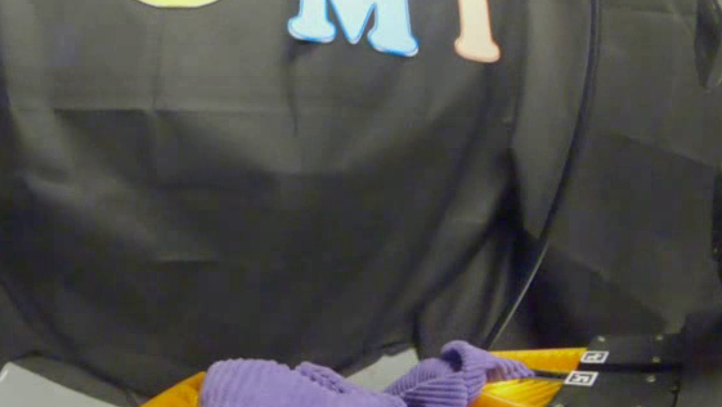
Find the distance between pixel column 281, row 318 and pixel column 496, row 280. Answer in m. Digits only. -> 0.70
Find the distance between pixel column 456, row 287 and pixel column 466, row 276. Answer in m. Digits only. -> 0.05
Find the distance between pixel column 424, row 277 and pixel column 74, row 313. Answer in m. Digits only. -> 0.99
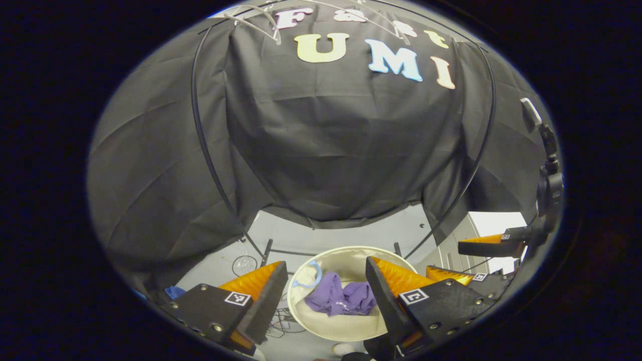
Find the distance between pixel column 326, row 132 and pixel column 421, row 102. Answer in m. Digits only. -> 0.58
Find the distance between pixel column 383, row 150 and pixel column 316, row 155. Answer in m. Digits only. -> 0.38
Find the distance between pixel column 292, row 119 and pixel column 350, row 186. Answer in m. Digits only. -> 0.57
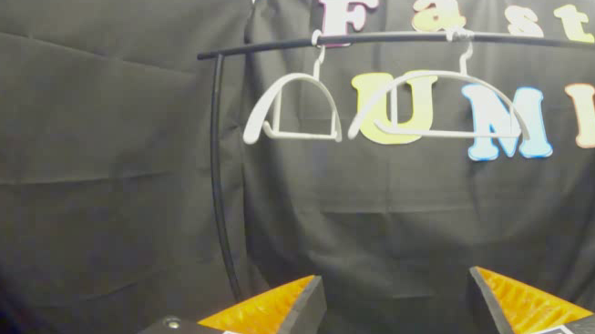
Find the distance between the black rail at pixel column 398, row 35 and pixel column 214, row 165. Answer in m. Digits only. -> 0.41
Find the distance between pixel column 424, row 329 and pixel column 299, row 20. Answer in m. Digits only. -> 1.56
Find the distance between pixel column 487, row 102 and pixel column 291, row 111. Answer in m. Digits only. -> 0.73
